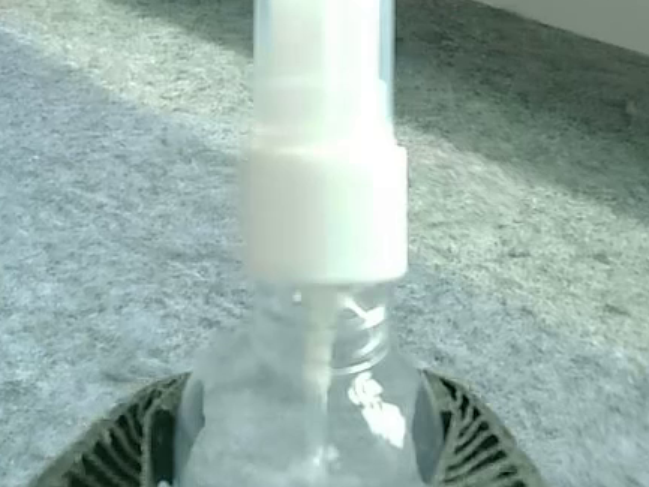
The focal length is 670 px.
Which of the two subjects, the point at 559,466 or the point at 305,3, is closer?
the point at 305,3

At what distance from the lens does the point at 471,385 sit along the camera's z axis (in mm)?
224

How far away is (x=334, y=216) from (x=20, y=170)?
0.230 metres

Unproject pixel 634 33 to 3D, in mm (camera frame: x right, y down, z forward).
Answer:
(181, -123, 408)

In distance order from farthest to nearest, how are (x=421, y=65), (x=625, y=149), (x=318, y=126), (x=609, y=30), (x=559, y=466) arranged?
(x=609, y=30), (x=421, y=65), (x=625, y=149), (x=559, y=466), (x=318, y=126)

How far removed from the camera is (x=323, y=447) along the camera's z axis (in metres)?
0.103

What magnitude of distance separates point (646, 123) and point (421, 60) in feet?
0.394

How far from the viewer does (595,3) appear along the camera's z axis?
41.2cm

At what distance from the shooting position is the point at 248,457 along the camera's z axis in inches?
4.10

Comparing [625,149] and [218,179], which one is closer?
[218,179]

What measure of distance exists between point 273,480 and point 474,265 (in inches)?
7.00

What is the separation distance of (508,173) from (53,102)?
0.218 meters

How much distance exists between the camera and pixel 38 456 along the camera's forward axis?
19.1cm

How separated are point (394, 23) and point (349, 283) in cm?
34.5

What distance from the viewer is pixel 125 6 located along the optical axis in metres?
0.405

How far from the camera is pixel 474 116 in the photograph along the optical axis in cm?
34.5

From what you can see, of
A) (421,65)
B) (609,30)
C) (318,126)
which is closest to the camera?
(318,126)

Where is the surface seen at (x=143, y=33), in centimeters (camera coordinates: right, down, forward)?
(-10.2, -11.8, 38.1)

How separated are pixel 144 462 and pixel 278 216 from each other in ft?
0.135

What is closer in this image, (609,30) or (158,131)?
(158,131)

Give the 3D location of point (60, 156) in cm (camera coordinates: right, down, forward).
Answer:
(-11.6, -3.8, 29.4)

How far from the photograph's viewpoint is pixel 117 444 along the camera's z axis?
101mm

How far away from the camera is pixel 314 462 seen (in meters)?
0.102
